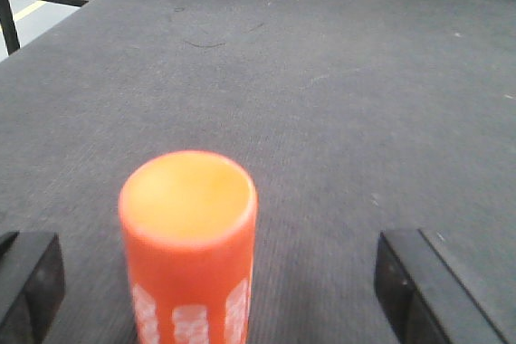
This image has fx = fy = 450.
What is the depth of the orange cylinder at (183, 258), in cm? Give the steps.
Physical span ~ 3.8 cm
Opposite edges: (128, 258), (252, 258)
Span in pixels = 252 - 128 = 124 px
Depth = focal length * physical span / span in pixels = 450 * 3.8 / 124 = 13.8 cm
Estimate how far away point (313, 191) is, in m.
0.25
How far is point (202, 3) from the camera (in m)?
0.47
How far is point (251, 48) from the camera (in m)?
0.39
